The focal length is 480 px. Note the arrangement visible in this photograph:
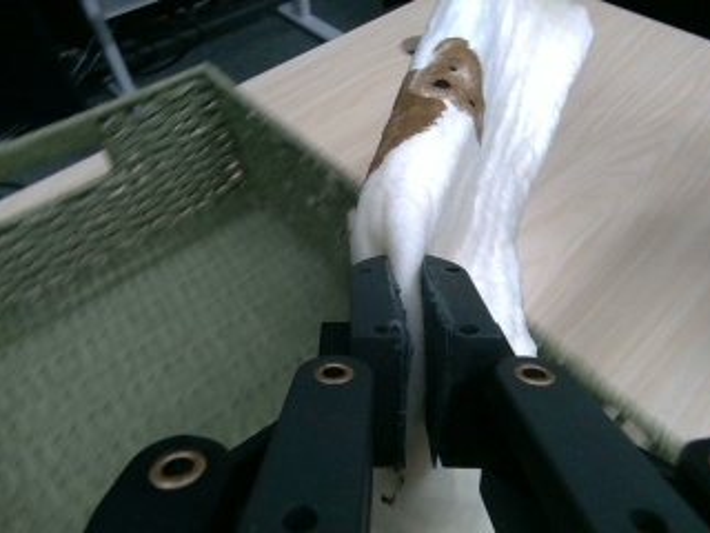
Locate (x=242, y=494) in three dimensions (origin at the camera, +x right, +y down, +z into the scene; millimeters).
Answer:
(-14, 29, 61)

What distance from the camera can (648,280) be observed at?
1.170 feet

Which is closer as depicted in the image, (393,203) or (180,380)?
(393,203)

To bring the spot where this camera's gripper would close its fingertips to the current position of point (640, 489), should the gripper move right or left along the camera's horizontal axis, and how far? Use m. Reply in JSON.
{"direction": "right", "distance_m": 0.019}

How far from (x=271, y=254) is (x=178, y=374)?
0.110 metres

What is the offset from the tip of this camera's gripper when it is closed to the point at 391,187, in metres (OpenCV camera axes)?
(-0.003, -0.025, -0.006)

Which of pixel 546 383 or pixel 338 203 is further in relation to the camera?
pixel 338 203

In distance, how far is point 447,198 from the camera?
0.393 ft

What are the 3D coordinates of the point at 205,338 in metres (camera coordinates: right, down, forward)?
(-0.103, 0.050, 0.333)

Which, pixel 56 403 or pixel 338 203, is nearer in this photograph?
pixel 338 203

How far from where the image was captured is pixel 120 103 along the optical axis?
310 mm

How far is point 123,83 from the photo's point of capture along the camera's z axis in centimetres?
159.5

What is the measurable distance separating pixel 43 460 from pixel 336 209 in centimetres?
23.0

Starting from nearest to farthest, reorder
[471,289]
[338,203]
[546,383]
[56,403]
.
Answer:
[546,383] < [471,289] < [338,203] < [56,403]

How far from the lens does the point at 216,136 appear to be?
0.367 m

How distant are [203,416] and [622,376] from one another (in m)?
0.272

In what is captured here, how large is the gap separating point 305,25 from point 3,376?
1870 millimetres

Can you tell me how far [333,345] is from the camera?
3.48 inches

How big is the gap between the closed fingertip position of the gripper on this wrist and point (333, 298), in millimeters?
236

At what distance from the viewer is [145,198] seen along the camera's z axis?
1.204ft

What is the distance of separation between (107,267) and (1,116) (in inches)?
56.14

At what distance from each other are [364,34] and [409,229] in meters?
0.554

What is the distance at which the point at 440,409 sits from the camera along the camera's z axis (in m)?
0.081

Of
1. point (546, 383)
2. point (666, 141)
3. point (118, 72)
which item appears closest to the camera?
point (546, 383)

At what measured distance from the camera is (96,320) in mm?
344

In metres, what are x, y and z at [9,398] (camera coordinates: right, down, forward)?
(-0.222, 0.085, 0.311)

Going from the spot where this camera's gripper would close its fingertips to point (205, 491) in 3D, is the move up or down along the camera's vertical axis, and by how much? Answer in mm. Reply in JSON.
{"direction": "down", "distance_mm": 18}
